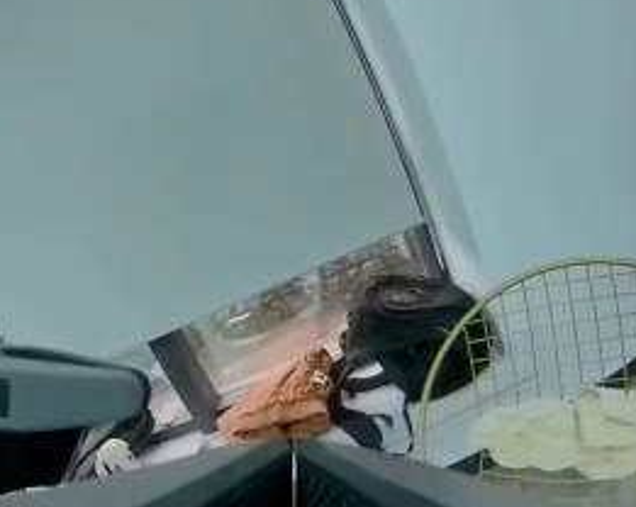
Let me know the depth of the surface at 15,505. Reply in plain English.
5.0cm or so.
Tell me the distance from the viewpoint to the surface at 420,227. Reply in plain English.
About 113.8cm.
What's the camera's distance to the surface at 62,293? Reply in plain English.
Roughly 97.5cm.
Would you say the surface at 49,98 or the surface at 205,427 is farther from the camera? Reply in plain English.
It would be the surface at 205,427.
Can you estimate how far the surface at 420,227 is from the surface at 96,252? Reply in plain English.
97.8cm or so.
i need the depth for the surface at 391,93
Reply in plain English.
The surface at 391,93 sits about 97.2cm away.
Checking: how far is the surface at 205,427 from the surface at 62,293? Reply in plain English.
That's roughly 63.7cm.
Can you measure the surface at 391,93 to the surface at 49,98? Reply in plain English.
roughly 97.5cm
